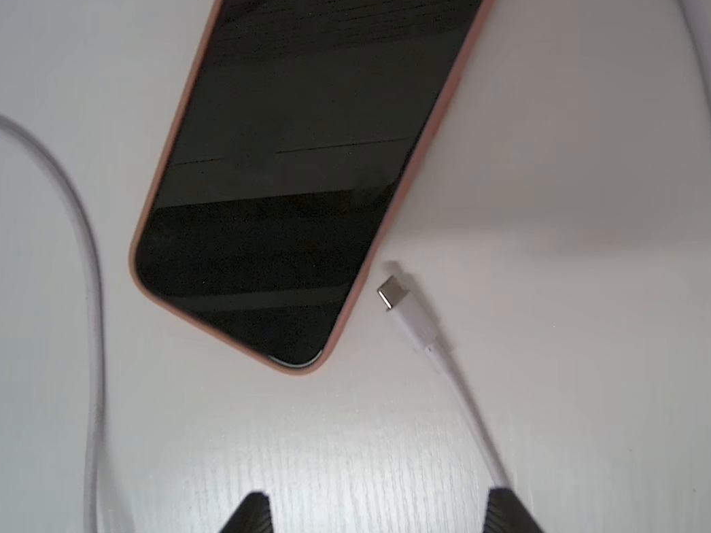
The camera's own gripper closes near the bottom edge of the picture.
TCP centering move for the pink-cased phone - 22 millimetres to the left, 64 millimetres up
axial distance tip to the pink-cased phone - 84 millimetres
